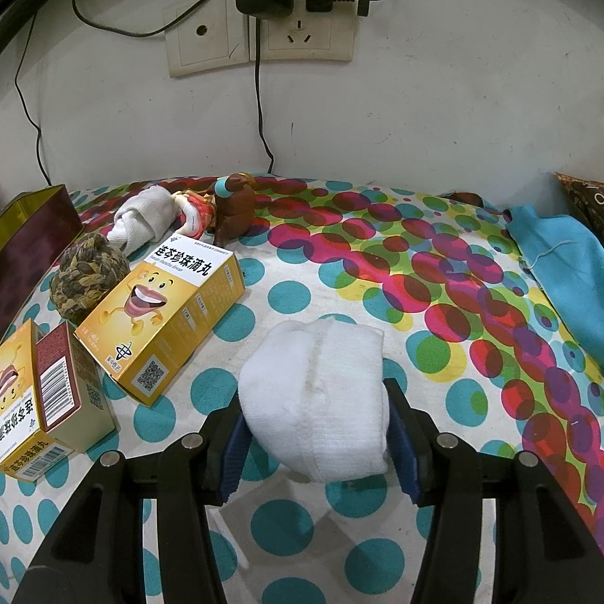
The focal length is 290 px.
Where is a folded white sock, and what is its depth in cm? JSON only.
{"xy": [318, 391], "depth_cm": 8.6}
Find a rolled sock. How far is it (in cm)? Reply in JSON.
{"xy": [143, 217], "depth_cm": 17.1}
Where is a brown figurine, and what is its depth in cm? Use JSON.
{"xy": [234, 204], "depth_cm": 16.1}
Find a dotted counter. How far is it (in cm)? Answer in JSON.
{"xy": [412, 293], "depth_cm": 16.4}
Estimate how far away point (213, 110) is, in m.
0.212
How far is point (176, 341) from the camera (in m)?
0.123
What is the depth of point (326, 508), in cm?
9.5
